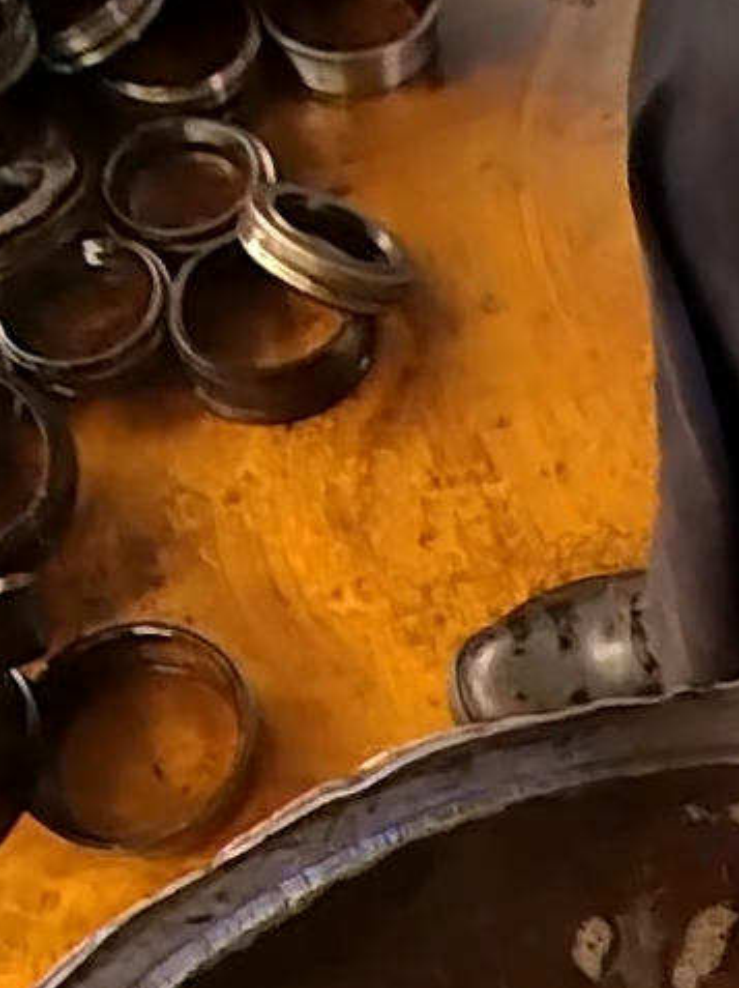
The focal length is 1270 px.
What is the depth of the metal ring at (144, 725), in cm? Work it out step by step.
Edge pixels: (144, 622), (144, 854)
Real size ≈ 12.7 cm
Apparent size = 854 - 622 = 232 px
Depth = focal length × real size / apparent size = 1270 × 12.7 / 232 = 69.5 cm
